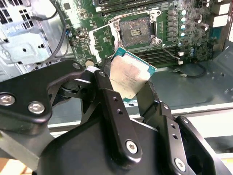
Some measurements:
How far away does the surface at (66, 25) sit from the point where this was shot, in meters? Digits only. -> 0.276
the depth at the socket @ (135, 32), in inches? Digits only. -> 11.5
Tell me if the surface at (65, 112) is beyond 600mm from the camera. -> No
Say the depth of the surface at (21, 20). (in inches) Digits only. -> 10.5
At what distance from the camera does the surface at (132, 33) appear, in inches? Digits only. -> 11.6
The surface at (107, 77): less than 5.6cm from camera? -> No
